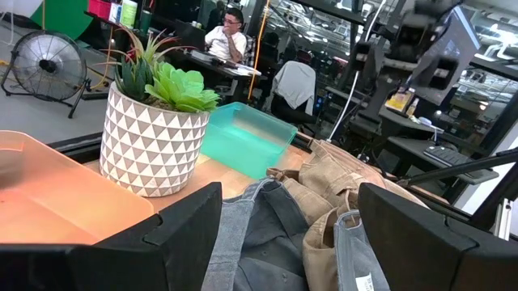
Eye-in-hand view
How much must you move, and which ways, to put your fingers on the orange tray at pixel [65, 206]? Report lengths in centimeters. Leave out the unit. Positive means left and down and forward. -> [21.6, 9.5, 13.8]
